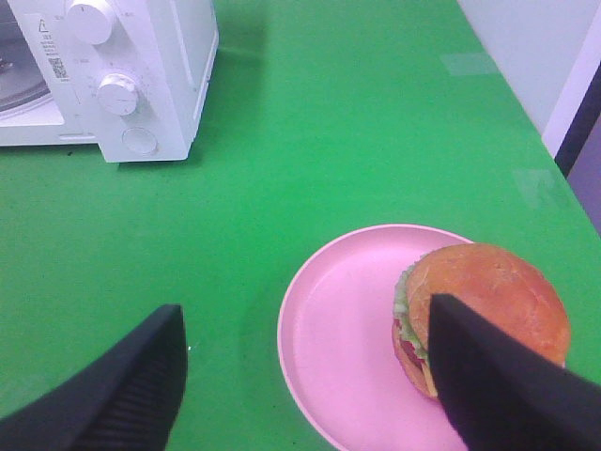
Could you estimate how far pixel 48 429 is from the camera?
0.07m

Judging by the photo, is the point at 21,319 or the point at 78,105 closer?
the point at 21,319

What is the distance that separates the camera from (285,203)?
1.633 feet

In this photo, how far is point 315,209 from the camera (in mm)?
489

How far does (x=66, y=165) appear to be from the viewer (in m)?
0.55

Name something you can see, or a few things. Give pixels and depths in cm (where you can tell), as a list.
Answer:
- pink plate (346,318): 39.9 cm
- burger (487,311)

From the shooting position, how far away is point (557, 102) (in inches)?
20.72

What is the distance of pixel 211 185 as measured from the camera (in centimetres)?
51.9

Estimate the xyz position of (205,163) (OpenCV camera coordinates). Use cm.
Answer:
(-11.1, -5.1, 54.3)

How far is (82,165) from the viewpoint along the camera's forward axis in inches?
21.61

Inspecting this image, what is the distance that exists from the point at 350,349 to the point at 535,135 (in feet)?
1.17

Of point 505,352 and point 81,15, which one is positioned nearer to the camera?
point 505,352

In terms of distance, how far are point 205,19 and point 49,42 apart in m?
0.24

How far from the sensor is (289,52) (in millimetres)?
704

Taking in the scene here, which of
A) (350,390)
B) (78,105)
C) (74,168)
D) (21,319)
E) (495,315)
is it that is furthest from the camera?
(74,168)

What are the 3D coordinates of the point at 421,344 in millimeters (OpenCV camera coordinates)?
(80, 91, 315)

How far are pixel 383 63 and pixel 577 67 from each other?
254mm

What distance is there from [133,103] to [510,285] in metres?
0.36
